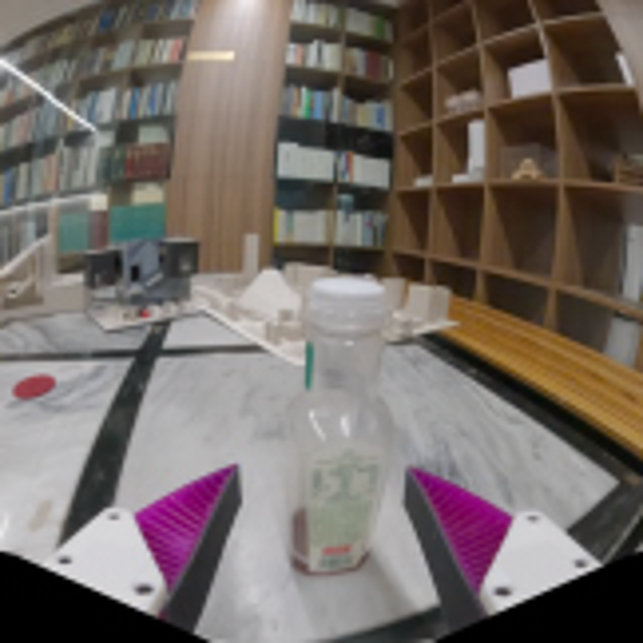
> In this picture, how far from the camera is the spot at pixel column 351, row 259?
2990 mm or so.
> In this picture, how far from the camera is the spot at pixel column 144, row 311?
821 mm or so.
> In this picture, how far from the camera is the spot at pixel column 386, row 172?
2597 mm or so.
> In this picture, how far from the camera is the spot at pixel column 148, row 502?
258 mm or so.
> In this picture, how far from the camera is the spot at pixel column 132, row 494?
262 mm or so.
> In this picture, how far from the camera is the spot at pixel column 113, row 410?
400 mm or so.
